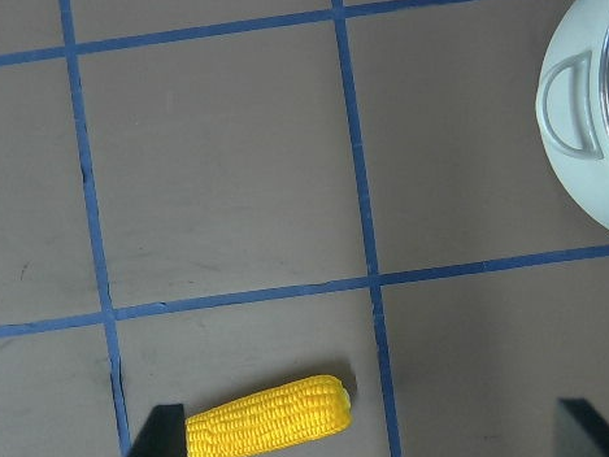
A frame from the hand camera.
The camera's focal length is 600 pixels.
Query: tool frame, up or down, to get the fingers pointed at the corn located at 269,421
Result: Down
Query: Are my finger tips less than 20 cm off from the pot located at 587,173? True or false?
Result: False
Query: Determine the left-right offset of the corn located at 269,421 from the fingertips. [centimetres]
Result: 5.2 cm left
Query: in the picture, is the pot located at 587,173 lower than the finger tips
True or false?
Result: False
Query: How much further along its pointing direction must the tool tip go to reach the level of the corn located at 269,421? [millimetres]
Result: ~319 mm
